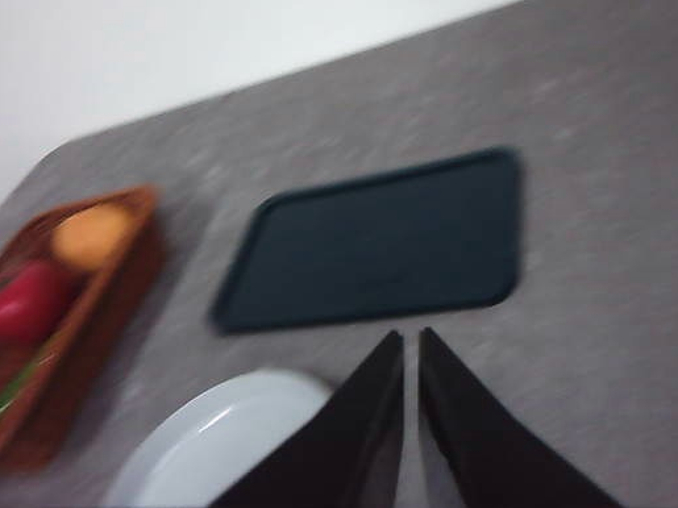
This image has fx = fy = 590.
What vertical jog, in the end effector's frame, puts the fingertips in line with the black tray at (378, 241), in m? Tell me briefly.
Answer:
It's 0.130 metres down.
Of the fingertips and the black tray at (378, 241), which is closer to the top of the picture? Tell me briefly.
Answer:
The black tray at (378, 241) is nearer the top of the picture than the fingertips.
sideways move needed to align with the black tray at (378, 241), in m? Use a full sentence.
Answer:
The lateral shift required before the jaws line up with the black tray at (378, 241) is 0.024 metres to the left.
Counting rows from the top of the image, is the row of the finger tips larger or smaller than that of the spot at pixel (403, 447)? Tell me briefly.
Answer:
The row number is smaller for the finger tips.
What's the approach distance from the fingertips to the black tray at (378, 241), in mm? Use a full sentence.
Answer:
Measured along the approach axis, the fingertips are short of the black tray at (378, 241) by 338 millimetres.
